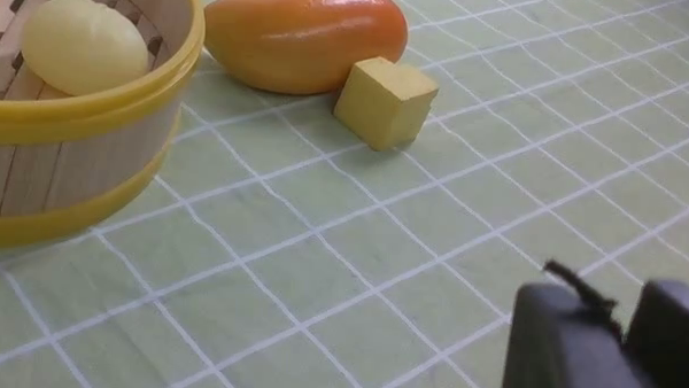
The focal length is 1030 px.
Question: will need to grip the yellow cube @ (389,91), how wide is it
[A] 75mm
[B] 47mm
[C] 29mm
Answer: [B]

Question: How far into the scene is the yellow cube @ (389,91), counting from the camera?
[A] 1099mm
[B] 527mm
Answer: [B]

